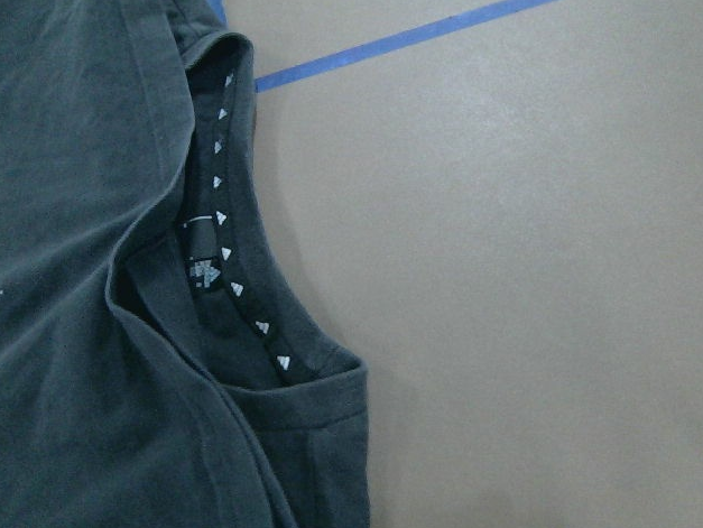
- Of the two, point 470,345 and point 499,34, which is closest to the camera?
Options: point 499,34 | point 470,345
- point 470,345
- Please tell me the depth of point 477,46 as seen from the camera.
Options: 25.3 centimeters | 13.2 centimeters
- 25.3 centimeters
- whats closer to the camera point 343,320 or point 461,51
Options: point 461,51 | point 343,320
- point 343,320
- Give me the direct distance from point 94,161 to point 461,51.
Options: 18.6 centimeters | 12.8 centimeters
- 18.6 centimeters
- What distance is there between point 499,34 and point 477,46?
- 1.3 centimeters
- Work out how far point 343,320 is from point 293,289.
Options: 1.5 centimeters | 2.6 centimeters | 0.9 centimeters
- 2.6 centimeters
